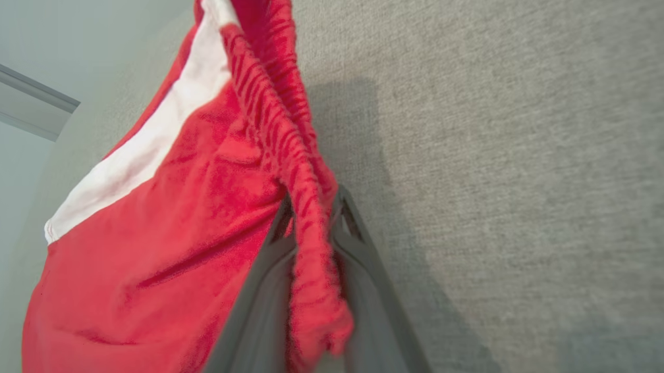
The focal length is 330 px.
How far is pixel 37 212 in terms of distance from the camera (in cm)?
39.0

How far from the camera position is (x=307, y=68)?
168 millimetres

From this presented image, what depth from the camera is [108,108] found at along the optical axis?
13.54 inches

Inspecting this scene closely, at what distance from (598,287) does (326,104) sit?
0.378ft

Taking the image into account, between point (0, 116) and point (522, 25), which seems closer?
point (522, 25)

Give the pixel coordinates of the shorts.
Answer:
(145, 250)

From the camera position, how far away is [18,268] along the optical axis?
37.3 cm

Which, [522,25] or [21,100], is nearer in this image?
[522,25]

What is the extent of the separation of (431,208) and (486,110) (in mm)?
38

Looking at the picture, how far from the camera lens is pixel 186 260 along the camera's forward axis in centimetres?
13.8

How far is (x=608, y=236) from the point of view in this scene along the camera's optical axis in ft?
0.29

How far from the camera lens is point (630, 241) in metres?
0.09

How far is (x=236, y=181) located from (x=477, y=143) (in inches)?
3.64

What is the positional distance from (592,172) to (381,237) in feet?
0.21

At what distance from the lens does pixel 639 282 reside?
8.2cm

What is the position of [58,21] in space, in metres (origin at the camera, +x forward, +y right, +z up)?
(0.626, -0.599, 0.362)

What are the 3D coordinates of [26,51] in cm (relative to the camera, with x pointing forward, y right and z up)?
(68.7, -74.2, 32.7)

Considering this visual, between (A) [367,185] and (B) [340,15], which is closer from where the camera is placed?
(A) [367,185]
